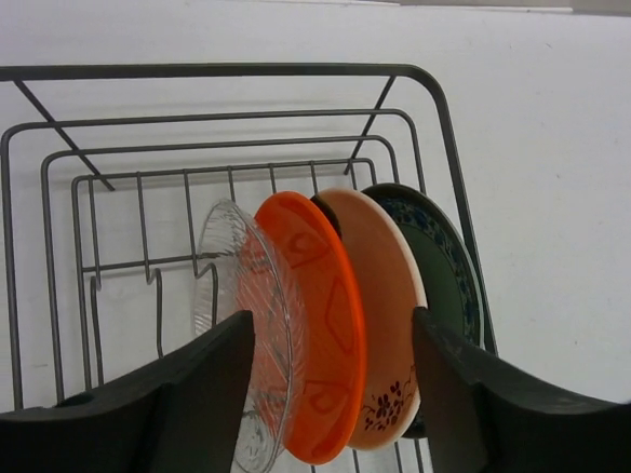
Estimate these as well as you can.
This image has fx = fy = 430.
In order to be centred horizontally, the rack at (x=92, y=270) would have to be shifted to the right.
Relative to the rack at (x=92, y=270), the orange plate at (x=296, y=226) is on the right in the image.
